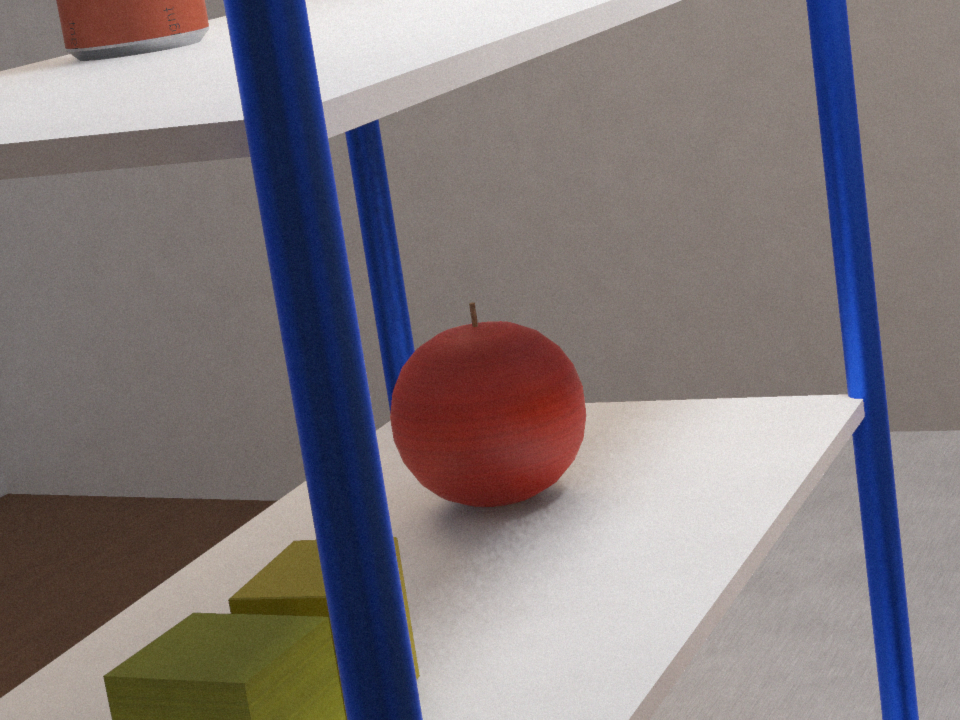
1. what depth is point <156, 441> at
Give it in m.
4.79
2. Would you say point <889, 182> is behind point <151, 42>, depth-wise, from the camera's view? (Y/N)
Y
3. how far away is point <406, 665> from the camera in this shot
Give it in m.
0.47
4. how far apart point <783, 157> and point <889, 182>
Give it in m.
0.21
